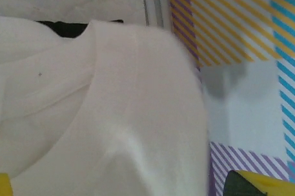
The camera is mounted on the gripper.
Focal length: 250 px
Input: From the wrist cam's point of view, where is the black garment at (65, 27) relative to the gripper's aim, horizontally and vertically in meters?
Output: Left by 0.039 meters, then up by 0.029 meters.
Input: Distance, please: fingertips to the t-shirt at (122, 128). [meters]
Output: 0.091 meters.
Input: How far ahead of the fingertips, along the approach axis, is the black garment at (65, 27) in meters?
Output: 0.127 meters.
